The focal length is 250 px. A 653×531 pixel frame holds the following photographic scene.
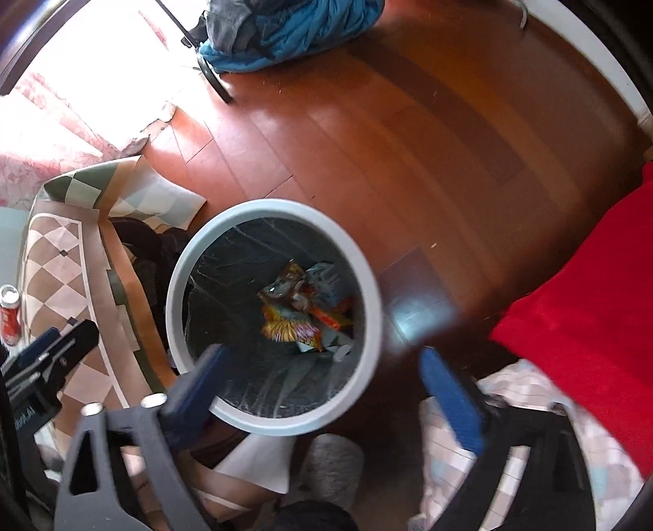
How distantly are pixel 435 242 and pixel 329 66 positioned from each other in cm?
58.0

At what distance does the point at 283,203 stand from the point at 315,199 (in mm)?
289

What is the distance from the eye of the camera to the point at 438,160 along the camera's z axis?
0.450 meters

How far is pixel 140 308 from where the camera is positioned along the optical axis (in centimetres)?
32.0

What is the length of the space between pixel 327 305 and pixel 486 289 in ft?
1.006

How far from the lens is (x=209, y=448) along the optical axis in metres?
0.304

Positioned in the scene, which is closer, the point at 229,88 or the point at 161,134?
the point at 229,88

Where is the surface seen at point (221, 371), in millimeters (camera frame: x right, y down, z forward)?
(-44, 40, 96)

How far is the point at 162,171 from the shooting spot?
648 mm

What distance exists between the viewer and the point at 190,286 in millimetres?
275

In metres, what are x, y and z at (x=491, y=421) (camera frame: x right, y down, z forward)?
(0.053, 0.045, 0.057)

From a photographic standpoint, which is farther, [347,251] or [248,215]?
[248,215]

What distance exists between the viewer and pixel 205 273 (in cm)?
28.8

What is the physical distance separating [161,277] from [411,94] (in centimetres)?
75.9

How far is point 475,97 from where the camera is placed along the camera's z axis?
430 mm

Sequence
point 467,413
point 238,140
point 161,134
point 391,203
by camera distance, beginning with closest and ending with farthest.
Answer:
point 467,413
point 391,203
point 238,140
point 161,134

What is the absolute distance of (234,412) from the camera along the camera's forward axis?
0.769ft
